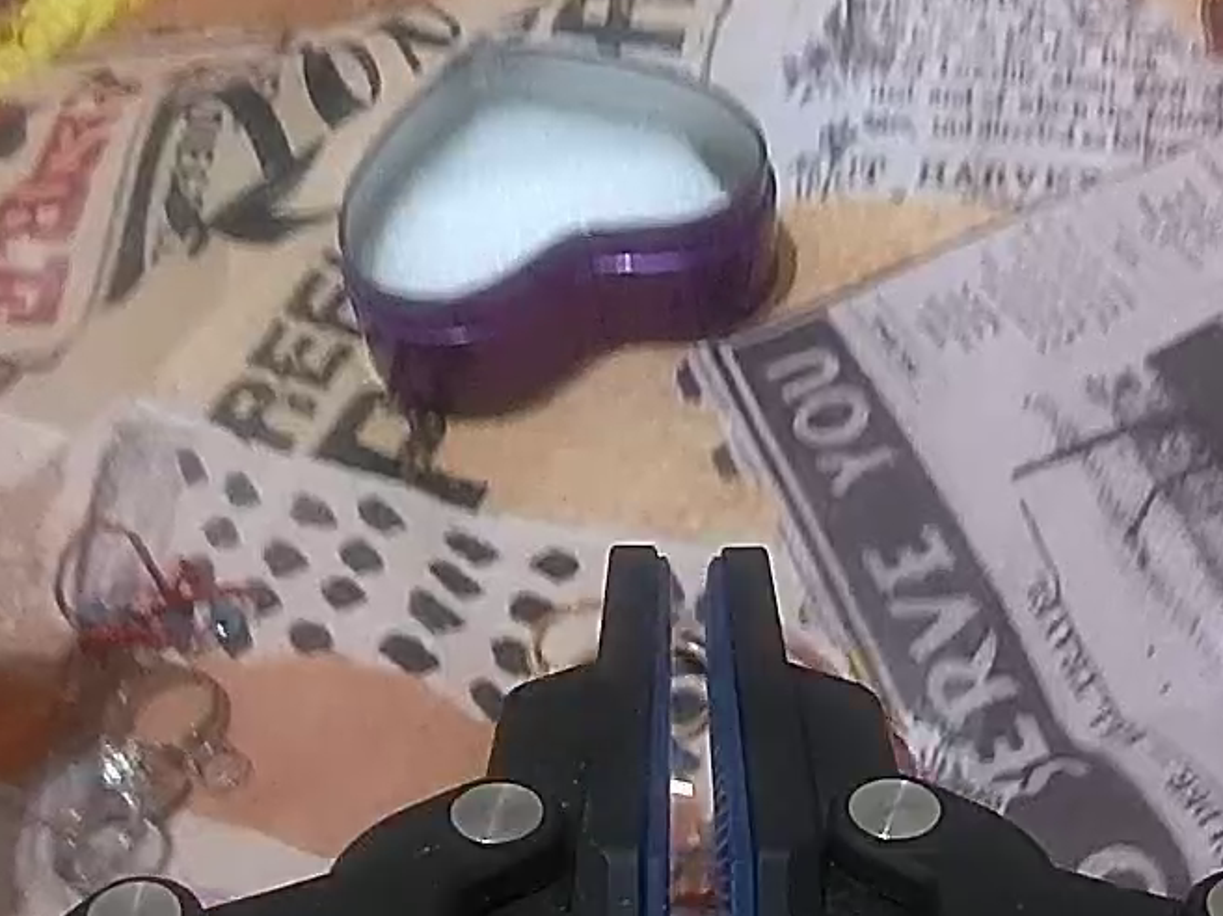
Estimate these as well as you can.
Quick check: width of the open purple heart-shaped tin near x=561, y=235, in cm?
10.0 centimeters.
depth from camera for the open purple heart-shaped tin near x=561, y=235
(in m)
0.241 meters.
